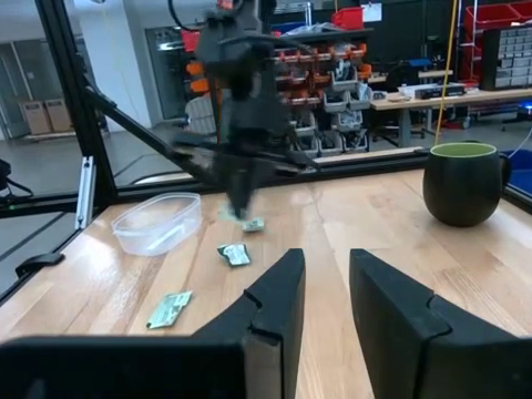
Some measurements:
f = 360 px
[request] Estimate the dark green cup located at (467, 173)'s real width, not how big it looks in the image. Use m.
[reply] ~0.11m.
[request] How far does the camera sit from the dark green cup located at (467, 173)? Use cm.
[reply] ~47cm.
